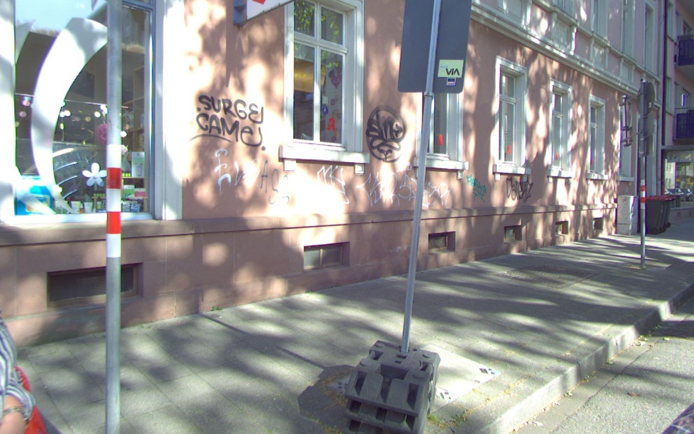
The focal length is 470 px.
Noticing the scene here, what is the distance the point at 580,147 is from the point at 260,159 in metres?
9.69

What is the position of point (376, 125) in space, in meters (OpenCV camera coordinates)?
(0.39, -1.19, 6.36)

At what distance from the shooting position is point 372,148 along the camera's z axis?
6265mm

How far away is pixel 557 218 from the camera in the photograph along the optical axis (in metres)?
10.9

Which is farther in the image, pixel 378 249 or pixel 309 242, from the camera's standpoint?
pixel 378 249

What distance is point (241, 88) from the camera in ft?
15.8

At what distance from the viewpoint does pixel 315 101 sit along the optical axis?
5.75m

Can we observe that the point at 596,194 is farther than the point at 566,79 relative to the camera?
Yes

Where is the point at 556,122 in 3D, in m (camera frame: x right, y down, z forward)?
(4.85, -2.13, 11.21)

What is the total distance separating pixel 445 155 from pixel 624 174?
8.96 meters

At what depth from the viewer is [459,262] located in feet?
25.8

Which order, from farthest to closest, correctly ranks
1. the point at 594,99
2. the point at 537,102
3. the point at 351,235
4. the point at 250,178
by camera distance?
the point at 594,99
the point at 537,102
the point at 351,235
the point at 250,178

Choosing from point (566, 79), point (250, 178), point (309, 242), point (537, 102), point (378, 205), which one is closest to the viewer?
point (250, 178)

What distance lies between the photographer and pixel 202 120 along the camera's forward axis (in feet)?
14.8

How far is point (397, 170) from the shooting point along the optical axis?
6.78 metres

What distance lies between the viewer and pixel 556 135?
1125 centimetres

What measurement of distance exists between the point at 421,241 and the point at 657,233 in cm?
1024

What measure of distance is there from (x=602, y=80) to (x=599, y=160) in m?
2.06

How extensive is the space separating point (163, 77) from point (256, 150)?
1.22m

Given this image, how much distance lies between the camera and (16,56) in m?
3.50

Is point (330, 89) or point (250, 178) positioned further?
point (330, 89)

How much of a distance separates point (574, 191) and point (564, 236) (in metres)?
1.35

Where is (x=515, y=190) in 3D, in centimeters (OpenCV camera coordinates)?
(332, -52, 953)
